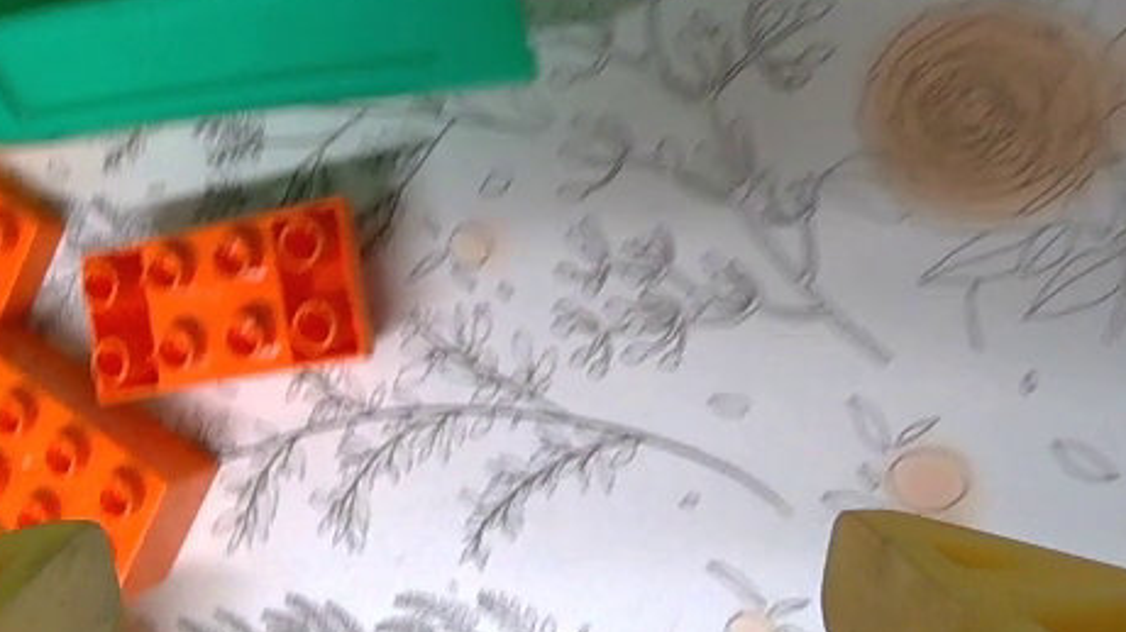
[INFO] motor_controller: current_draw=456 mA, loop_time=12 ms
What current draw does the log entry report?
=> 456 mA
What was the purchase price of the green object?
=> The purchase price cannot be determined from the photograph.
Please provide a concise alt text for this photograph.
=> Toy building bricks and a green object rest on a white surface printed with botanical drawings, with gripper fingers at the lower edge.
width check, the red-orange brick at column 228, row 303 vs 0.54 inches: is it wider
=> Yes.
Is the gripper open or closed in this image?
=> It is open.
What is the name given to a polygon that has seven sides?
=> A polygon with seven sides is called a heptagon.
